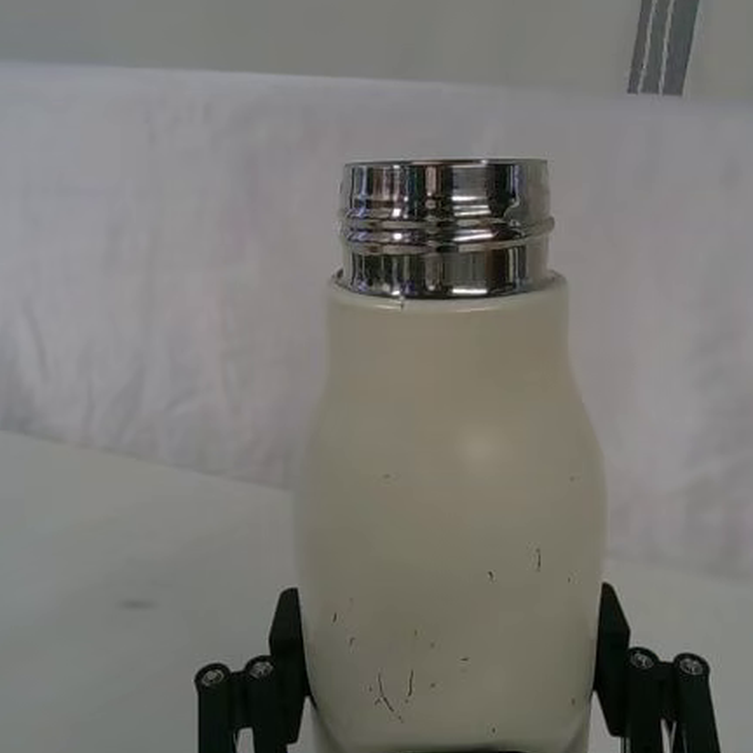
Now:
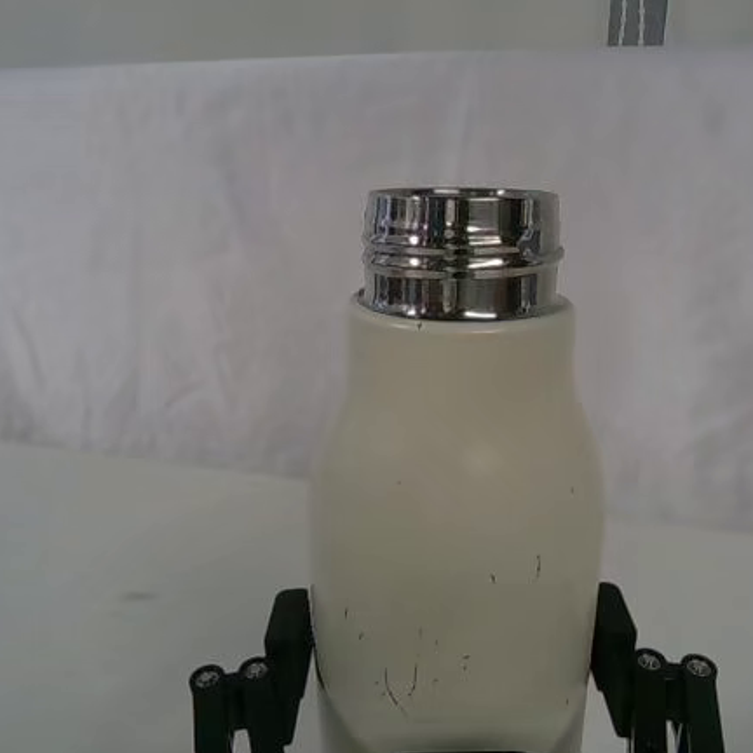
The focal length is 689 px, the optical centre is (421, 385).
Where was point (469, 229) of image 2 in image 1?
moved
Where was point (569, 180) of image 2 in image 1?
[584, 221]
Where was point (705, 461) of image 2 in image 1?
[696, 505]
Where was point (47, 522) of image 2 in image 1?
[45, 520]
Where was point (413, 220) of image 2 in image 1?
moved
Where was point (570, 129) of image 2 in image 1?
[590, 172]
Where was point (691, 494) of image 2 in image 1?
[680, 536]
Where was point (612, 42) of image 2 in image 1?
[632, 88]
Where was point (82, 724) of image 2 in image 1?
[73, 734]
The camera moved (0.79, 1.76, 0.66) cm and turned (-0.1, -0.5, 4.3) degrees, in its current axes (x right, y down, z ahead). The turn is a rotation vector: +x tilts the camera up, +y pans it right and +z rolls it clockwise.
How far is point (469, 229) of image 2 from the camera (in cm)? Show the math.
In image 1: it moved, so can't triangulate
Estimated depth ≈ 12.4 cm
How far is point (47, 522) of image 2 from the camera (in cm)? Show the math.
In image 1: (45, 520)
Lens distortion: small
With the camera's turn undone = (45, 520) rotated by (0.1, 0.5, -4.3) degrees = (64, 546)
Disparity in y = 546 - 522 = 24 px
Pixels from centre = 546 - 385 = 161 px
Depth = (focal length * move down - pixels from centre * move ahead) / disparity = (689 * 1.76 - 161 * 0.66) / 24 = (1212.64 - 106.26) / 24 = 1106.38 / 24 = 46.1 cm
